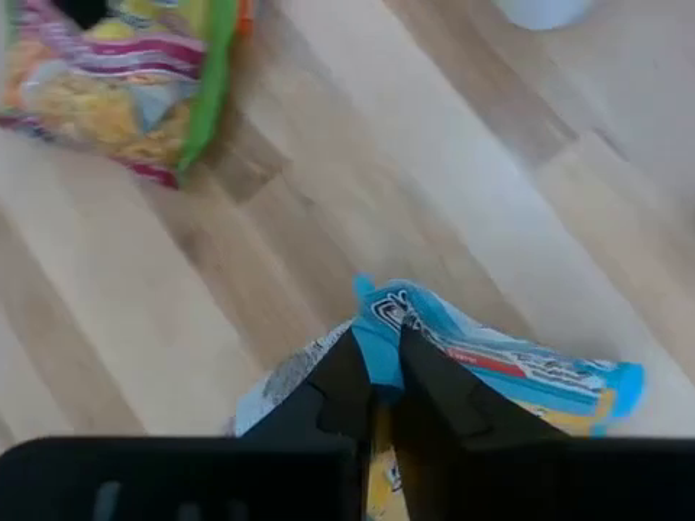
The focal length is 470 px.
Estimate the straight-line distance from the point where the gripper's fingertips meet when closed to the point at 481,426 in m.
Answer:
0.049

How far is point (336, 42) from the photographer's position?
0.253 meters

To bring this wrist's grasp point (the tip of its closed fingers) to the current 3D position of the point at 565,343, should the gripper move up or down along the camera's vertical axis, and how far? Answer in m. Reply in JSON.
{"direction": "down", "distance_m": 0.022}

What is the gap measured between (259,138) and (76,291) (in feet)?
0.505

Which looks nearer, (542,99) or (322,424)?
(322,424)

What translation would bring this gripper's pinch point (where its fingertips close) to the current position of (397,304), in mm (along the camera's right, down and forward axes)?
(6, -8, 13)

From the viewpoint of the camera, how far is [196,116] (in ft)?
0.815

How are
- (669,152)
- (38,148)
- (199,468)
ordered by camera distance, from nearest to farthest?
(199,468) → (669,152) → (38,148)

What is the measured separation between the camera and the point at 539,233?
23.5 centimetres

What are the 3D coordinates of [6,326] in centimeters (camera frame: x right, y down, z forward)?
(-22.8, 4.4, 30.1)

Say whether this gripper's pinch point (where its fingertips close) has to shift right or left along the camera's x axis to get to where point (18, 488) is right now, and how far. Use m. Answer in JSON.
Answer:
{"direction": "left", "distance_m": 0.032}

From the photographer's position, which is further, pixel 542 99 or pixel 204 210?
pixel 204 210

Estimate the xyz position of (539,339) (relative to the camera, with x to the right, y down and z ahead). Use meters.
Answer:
(0.096, 0.039, 0.235)

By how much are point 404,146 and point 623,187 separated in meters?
0.107

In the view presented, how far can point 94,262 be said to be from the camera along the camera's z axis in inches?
11.27

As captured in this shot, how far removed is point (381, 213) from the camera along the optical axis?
250 mm

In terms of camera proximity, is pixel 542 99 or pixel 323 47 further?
pixel 323 47

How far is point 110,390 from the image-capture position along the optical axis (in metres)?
0.285

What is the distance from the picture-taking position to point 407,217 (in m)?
0.248

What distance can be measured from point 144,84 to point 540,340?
23.9 centimetres

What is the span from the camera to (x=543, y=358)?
21.0cm

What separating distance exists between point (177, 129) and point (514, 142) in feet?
0.573

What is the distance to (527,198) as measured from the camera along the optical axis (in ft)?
0.772

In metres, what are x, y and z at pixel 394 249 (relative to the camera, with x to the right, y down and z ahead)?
(0.025, -0.006, 0.249)

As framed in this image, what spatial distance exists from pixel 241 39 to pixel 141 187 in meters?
0.105

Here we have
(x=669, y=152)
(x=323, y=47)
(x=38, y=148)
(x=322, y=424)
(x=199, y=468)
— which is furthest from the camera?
(x=38, y=148)

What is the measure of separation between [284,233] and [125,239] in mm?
103
